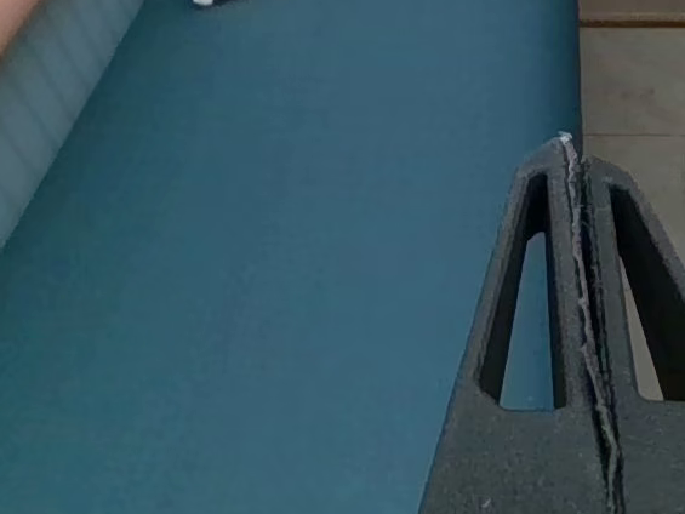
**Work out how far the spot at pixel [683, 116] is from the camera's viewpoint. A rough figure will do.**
138 centimeters

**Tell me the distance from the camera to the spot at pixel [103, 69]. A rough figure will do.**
97 centimeters

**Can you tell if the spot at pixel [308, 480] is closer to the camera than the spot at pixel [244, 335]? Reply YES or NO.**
YES

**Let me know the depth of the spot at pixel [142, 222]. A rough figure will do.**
80 centimeters

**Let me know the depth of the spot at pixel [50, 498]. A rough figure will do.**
64 centimeters

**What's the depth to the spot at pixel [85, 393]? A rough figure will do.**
69 centimeters

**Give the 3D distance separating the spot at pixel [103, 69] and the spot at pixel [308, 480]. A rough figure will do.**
59 centimeters

